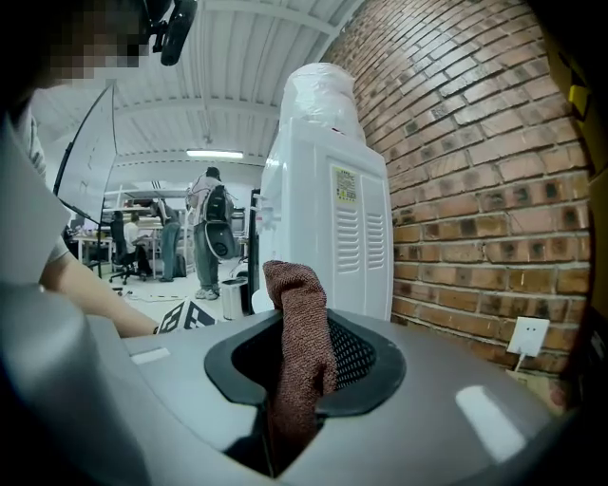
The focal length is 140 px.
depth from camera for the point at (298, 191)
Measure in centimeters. 21.5 centimeters
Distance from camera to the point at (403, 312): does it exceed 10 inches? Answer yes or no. yes
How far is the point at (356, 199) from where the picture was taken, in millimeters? 271 millimeters
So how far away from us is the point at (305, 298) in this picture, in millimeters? 92 millimeters
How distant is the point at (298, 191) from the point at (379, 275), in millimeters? 245 millimeters
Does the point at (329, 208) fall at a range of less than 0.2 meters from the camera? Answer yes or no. no
